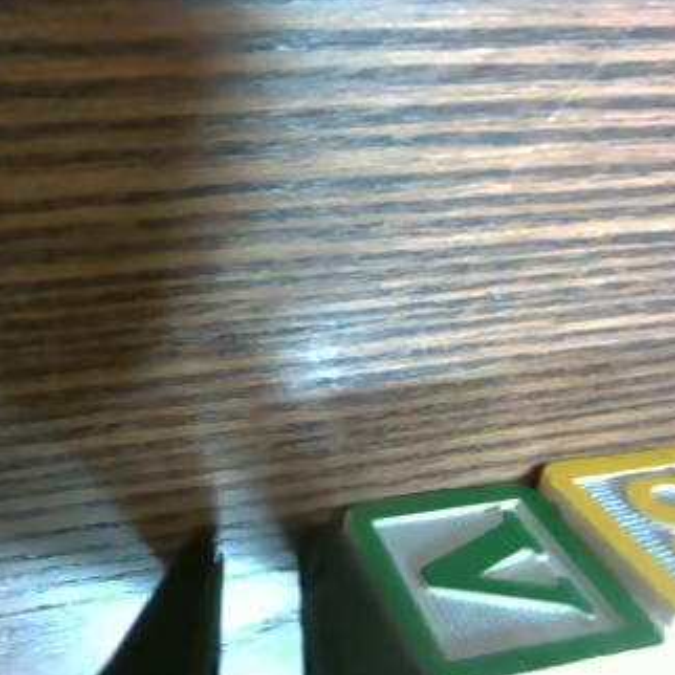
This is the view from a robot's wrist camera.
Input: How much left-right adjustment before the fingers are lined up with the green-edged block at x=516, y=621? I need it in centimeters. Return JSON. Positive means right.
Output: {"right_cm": 3.4}
